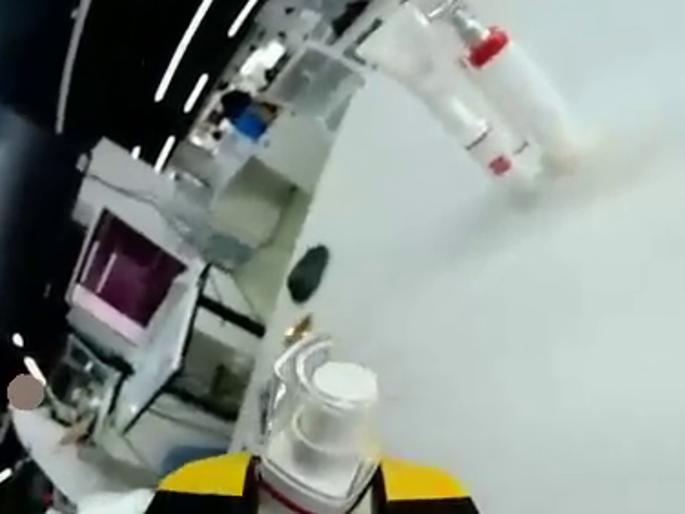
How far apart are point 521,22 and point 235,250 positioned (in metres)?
3.818

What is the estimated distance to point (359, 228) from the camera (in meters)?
0.569

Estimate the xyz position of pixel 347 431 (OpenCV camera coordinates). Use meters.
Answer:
(0.002, 0.039, 0.081)

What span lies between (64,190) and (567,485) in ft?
2.524

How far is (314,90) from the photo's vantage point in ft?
6.541

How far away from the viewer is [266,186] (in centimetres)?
371.4

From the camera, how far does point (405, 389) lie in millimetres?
318

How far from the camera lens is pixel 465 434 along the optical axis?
0.798ft

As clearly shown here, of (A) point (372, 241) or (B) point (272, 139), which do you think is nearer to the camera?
(A) point (372, 241)

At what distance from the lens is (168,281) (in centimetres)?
74.6

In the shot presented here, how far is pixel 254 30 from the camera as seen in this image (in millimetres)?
3885

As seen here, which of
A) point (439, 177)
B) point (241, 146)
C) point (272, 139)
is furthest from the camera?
point (241, 146)

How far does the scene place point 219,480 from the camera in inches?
3.14

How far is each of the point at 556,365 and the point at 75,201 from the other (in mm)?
730

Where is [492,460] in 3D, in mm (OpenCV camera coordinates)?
(101, 129, 213)

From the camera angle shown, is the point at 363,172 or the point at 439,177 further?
the point at 363,172

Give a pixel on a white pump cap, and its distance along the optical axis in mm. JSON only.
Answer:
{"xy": [321, 405], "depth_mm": 80}

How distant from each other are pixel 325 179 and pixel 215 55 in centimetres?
411.8
